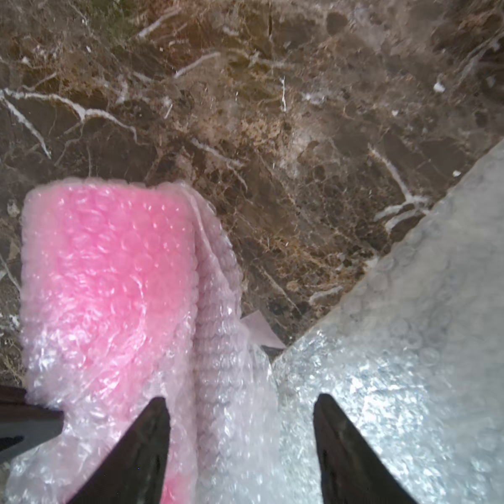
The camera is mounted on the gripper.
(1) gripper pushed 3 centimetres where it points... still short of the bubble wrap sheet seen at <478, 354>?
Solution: yes
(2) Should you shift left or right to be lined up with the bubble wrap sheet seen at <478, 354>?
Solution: right
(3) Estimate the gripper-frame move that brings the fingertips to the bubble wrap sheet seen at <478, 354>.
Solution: 13.3 centimetres to the right, then 3.1 centimetres down, then 5.6 centimetres forward
